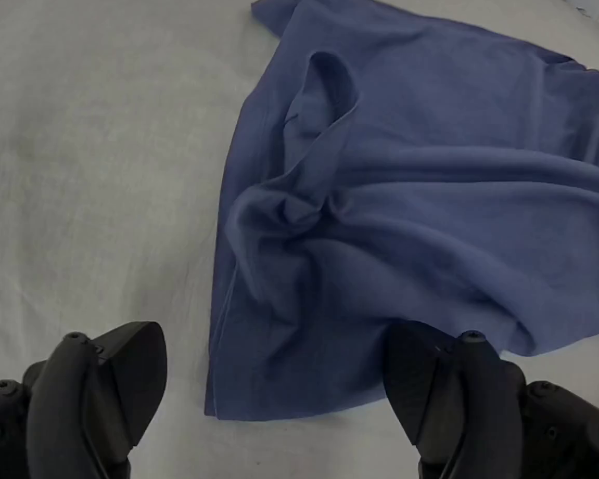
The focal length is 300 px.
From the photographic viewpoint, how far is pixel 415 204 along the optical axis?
170 millimetres

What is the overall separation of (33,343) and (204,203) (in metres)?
0.124

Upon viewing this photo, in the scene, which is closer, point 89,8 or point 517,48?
point 89,8

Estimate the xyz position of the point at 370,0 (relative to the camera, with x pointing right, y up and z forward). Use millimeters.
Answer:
(77, 231, 221)

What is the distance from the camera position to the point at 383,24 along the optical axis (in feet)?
0.688

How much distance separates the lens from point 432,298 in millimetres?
157

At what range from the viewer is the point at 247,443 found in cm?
11.1

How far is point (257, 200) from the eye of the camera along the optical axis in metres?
0.145

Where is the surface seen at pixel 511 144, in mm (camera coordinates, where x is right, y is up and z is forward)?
(183, 72, 202)

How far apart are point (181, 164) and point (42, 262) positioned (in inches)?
3.91

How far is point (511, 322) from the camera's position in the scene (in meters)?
0.162

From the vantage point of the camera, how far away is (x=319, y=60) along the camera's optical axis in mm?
186

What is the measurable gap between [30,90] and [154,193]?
0.179m

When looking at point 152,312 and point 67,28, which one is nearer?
point 152,312

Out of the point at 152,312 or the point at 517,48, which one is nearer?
the point at 152,312

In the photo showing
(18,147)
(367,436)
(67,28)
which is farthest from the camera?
(67,28)

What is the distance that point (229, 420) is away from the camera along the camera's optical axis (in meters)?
0.112

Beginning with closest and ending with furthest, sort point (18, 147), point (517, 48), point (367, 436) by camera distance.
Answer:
point (367, 436) < point (18, 147) < point (517, 48)

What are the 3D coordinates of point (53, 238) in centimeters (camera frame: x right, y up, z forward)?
(-13.5, -0.6, 12.6)

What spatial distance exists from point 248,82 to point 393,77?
0.118 m

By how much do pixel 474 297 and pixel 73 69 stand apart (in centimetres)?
34.1

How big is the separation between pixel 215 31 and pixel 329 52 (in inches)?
3.70

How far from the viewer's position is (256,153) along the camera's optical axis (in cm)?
16.4
